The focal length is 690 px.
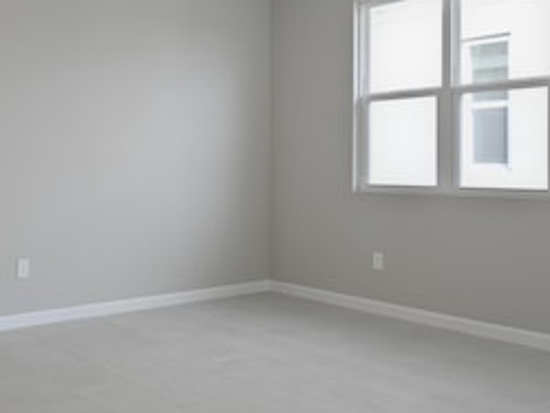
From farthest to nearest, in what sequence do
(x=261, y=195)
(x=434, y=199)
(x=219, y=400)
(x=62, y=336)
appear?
(x=261, y=195) → (x=434, y=199) → (x=62, y=336) → (x=219, y=400)

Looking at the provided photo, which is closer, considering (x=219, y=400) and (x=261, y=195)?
(x=219, y=400)

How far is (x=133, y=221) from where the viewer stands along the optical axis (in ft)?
16.9

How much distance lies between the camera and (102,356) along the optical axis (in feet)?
12.7

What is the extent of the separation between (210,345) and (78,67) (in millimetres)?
2168

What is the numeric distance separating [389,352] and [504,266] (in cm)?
100

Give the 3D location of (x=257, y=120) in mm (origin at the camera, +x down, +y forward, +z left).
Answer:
(-763, 6053, 180)

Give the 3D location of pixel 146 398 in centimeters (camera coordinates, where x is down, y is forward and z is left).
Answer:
(90, 324, 62)

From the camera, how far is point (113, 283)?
16.5ft

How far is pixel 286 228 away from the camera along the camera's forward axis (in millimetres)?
6067

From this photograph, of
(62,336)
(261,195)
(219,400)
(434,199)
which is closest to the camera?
(219,400)

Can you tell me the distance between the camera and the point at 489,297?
15.7 feet

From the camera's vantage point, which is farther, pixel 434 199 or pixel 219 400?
pixel 434 199

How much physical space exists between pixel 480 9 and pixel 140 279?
3070mm

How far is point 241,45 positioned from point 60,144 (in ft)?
6.48

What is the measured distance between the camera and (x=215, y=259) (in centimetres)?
578

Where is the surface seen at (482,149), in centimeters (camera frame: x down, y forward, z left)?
(-39, 484, -134)

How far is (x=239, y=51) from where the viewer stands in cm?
588

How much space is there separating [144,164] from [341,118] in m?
1.61

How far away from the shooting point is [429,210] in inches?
200

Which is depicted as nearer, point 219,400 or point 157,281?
point 219,400

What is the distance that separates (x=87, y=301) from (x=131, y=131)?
1.31 metres

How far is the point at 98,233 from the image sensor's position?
4.92 m
